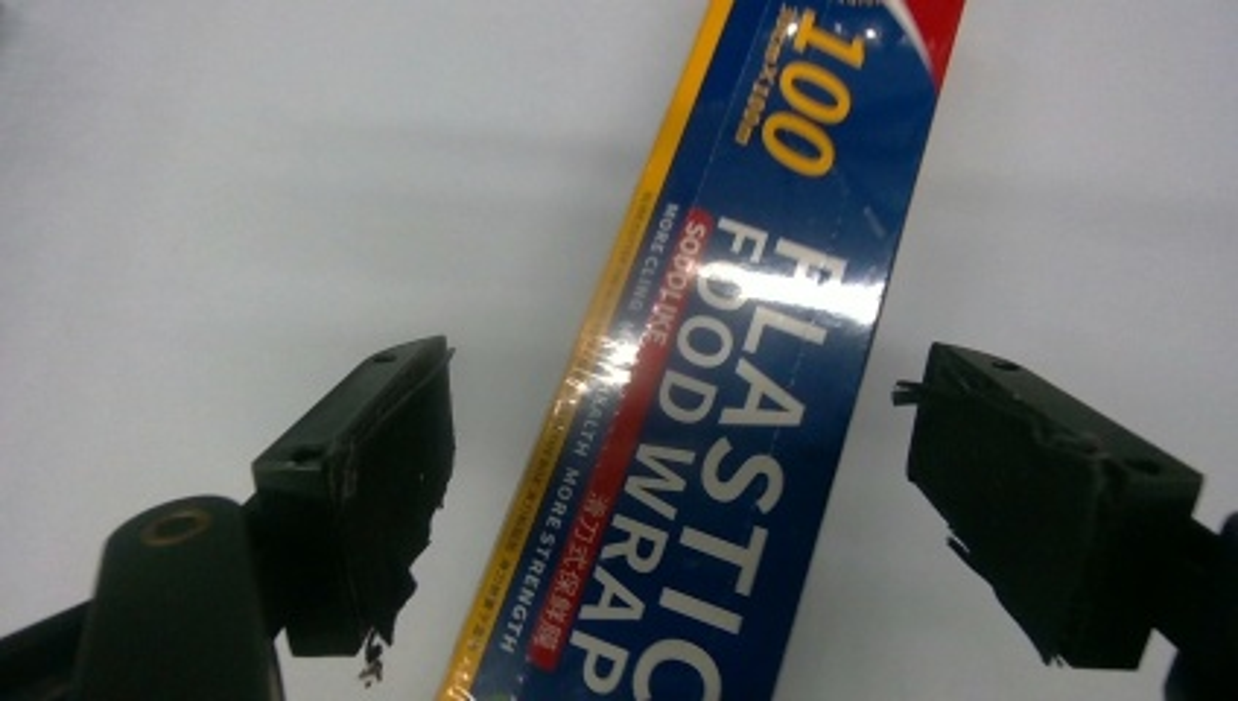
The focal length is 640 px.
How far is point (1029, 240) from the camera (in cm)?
17.7
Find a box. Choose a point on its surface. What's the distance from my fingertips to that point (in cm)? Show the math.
Where the fingertips would meet: pixel (667, 399), depth ≈ 11.2 cm
Box: pixel (731, 439), depth ≈ 11.3 cm
Ahead = object depth − fingertip depth = 11.3 − 11.2 = 0.1 cm
Right of the fingertips ≈ 1.1 cm
Down from the fingertips ≈ 0.7 cm
Straight-line distance = √(ahead² + right² + down²) = √(0.1² + 1.1² + 0.7²) = 1.3 cm
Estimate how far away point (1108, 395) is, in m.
0.166
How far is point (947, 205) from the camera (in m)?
0.181
